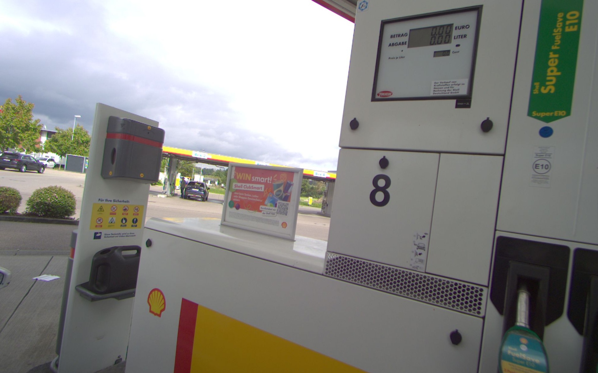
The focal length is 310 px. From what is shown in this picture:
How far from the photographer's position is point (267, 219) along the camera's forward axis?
17977 mm

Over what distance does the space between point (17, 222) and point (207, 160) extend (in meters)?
21.0

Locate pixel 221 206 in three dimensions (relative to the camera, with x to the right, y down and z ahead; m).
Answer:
(-5.84, 0.82, 22.74)

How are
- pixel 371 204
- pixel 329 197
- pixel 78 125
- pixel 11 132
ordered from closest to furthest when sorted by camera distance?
pixel 371 204
pixel 329 197
pixel 11 132
pixel 78 125

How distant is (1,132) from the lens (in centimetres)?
3119

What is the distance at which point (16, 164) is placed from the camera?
27.7 meters

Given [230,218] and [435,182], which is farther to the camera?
[435,182]

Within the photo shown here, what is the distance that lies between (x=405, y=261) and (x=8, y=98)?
41768mm

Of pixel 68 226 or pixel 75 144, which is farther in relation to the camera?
pixel 75 144

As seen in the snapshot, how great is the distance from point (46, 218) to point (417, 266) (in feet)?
33.5

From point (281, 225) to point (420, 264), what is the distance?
27.2ft

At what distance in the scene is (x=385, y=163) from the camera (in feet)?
106

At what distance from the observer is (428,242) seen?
59.4 ft

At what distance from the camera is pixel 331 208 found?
28.5 m

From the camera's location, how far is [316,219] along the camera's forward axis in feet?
76.7

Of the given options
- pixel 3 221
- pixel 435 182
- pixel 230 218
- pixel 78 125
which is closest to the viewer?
pixel 3 221

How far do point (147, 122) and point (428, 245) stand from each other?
16.9 m

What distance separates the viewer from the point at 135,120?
6.98ft

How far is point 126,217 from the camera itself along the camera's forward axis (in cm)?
1181

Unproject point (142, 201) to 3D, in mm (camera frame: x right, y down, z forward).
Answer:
(-1130, 48, 2201)

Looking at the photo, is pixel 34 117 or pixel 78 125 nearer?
pixel 34 117

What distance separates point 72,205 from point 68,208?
0.13 metres

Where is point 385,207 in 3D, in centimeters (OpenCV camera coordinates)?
(700, 104, 2541)
